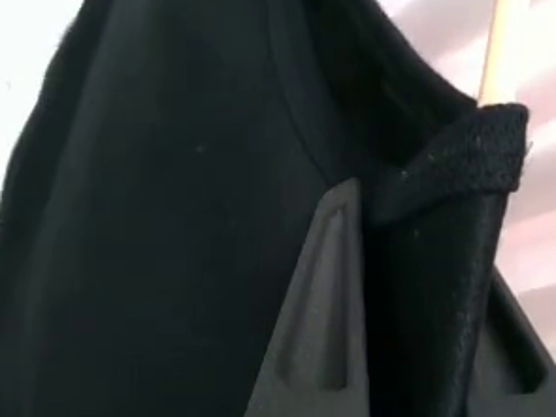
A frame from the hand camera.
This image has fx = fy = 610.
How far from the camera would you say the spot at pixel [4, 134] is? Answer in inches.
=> Roughly 45.1 inches from the viewpoint.
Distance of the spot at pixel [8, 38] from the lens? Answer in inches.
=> Its depth is about 47.7 inches.
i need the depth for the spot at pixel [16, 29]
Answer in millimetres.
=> Depth: 1224 millimetres.
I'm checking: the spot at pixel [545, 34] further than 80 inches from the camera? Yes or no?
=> No.
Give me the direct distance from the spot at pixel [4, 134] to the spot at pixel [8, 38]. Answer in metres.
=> Looks like 0.203 metres.
